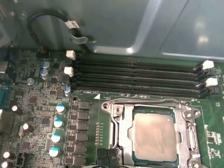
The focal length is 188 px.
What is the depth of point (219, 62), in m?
0.217
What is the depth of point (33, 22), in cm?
17.8
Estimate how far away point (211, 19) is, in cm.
16.2
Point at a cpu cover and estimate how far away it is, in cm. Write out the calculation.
Position in the image: (190, 132)
Opposite edges: (109, 138), (197, 140)
Span in pixels = sqrt((197 - 109)**2 + (140 - 138)**2) = 88 px
Actual span ~ 8.4 cm
Depth = focal length * actual span / span in pixels = 188 * 8.4 / 88 = 17.9 cm
